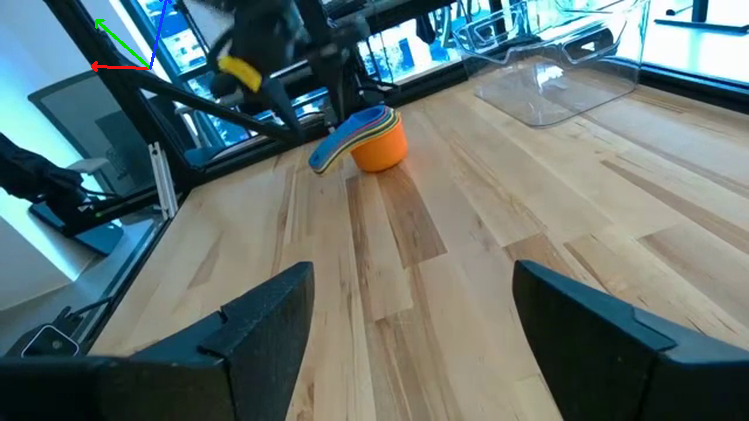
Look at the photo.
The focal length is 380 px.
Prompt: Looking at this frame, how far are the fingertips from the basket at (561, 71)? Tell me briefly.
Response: About 0.447 metres straight-line.

